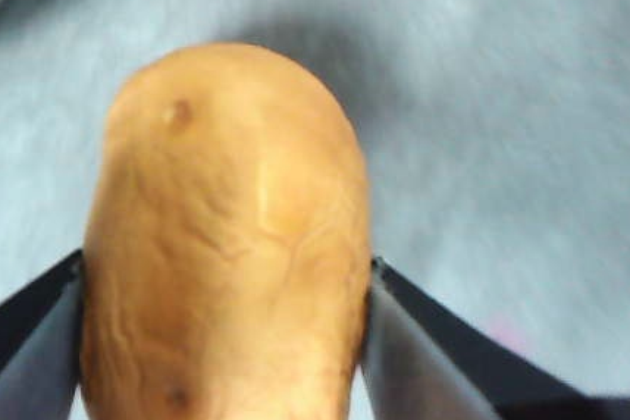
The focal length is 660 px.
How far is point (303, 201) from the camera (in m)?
0.10
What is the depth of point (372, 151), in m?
0.16
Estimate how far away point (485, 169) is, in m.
0.16
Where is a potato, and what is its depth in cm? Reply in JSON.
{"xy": [228, 243], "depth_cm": 9.6}
